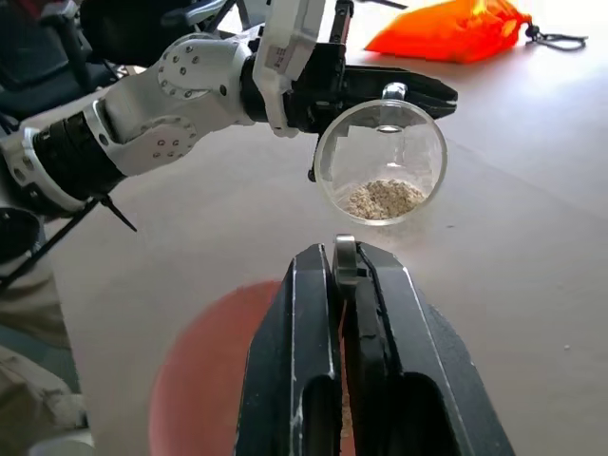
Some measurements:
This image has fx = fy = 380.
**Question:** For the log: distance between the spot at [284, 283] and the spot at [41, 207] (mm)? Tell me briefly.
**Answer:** Just about 284 mm.

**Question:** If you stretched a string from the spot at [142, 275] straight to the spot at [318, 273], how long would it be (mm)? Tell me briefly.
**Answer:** Somewhere around 309 mm.

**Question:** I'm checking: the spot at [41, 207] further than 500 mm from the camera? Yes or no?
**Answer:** No.

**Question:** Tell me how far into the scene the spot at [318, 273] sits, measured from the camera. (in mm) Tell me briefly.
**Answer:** Approximately 79 mm.

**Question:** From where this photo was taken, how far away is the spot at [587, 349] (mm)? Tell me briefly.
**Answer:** It's roughly 228 mm from the lens.

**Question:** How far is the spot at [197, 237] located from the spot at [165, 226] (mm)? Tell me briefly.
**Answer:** Straight line: 45 mm.

